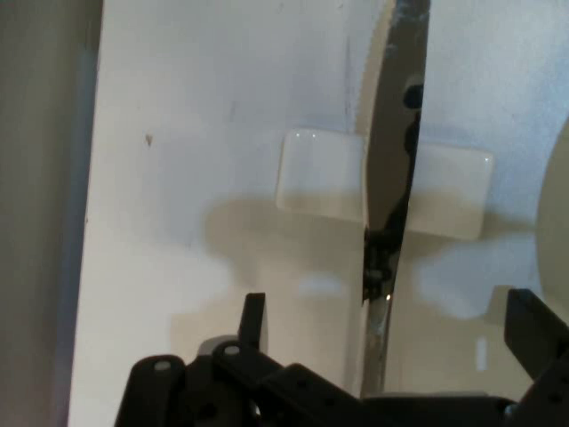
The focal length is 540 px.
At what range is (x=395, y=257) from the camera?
19.6 centimetres

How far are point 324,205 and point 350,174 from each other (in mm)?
16

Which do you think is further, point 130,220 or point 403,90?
point 130,220

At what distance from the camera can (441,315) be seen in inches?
8.24

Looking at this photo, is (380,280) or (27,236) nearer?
(380,280)

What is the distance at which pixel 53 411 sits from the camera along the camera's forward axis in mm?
262

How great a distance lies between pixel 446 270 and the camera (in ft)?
0.68

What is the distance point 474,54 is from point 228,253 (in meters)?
0.12

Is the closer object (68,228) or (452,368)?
(452,368)

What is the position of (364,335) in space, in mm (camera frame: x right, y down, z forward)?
(32, 49, 214)

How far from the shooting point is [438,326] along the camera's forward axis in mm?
210

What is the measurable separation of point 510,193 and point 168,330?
0.502 feet

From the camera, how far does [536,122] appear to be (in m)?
0.19

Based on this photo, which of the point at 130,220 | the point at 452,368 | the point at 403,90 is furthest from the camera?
the point at 130,220

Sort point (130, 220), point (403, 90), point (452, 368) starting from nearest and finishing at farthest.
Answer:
point (403, 90), point (452, 368), point (130, 220)

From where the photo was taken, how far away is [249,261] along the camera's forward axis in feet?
0.75

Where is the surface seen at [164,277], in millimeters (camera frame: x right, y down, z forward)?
(-54, 29, 239)

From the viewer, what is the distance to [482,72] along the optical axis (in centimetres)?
19.7

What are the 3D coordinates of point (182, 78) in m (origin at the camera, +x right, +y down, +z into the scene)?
(-0.043, -0.057, 0.228)

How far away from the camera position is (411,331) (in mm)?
213

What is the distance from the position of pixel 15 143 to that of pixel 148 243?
0.08 metres
